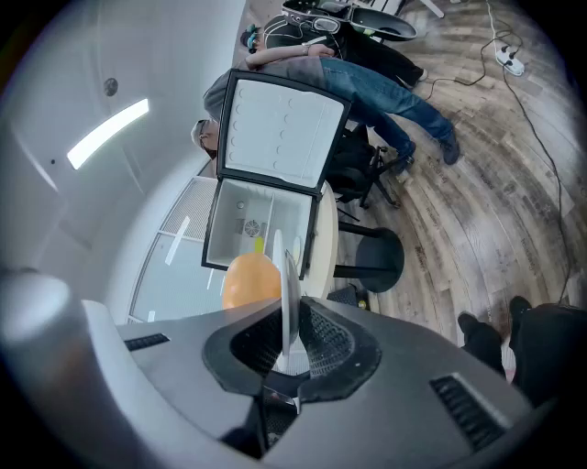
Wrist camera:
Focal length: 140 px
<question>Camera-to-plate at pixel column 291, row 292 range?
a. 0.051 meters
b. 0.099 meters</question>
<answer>b.</answer>
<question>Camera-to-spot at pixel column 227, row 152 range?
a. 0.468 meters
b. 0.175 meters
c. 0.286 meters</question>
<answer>a.</answer>
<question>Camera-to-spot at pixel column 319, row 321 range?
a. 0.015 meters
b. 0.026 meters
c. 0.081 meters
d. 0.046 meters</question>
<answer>c.</answer>
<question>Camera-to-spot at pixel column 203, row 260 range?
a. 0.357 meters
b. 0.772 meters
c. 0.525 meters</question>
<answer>c.</answer>
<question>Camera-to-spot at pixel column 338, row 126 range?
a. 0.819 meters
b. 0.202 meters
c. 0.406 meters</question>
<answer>c.</answer>
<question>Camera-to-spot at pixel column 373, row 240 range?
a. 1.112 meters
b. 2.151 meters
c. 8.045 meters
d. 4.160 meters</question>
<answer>a.</answer>
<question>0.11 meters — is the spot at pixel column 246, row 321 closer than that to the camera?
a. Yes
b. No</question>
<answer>a.</answer>
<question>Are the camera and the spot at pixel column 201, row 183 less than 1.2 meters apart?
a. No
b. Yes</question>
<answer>a.</answer>
